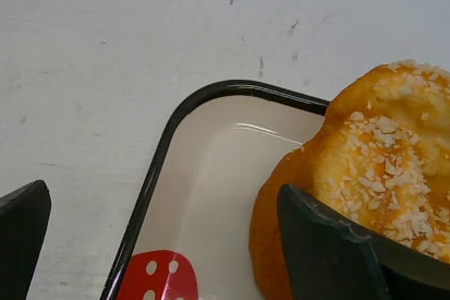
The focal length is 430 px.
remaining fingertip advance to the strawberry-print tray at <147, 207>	0.9 inches
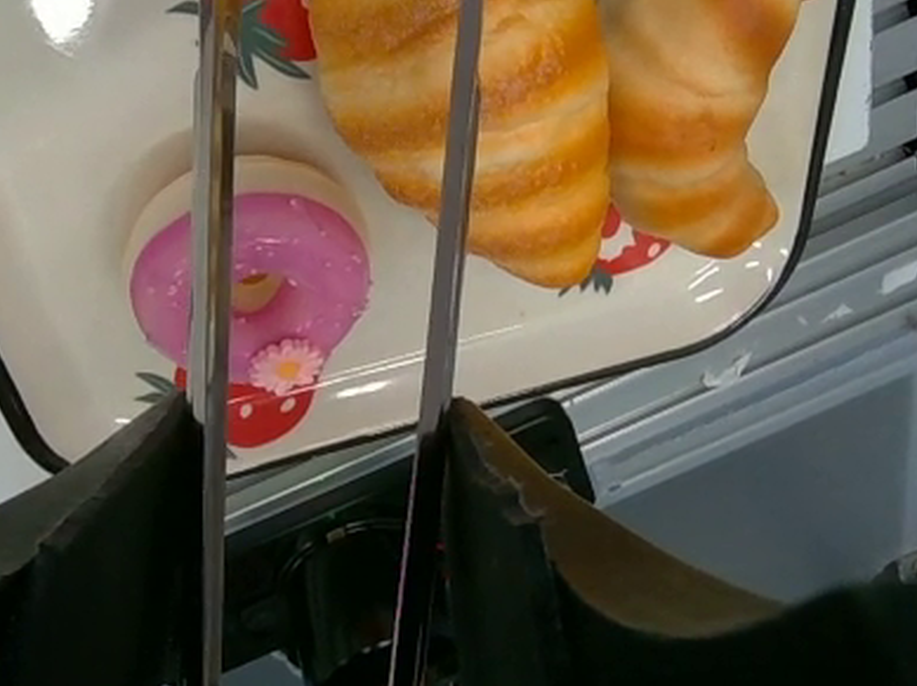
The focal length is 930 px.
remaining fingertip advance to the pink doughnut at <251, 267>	3.2 inches
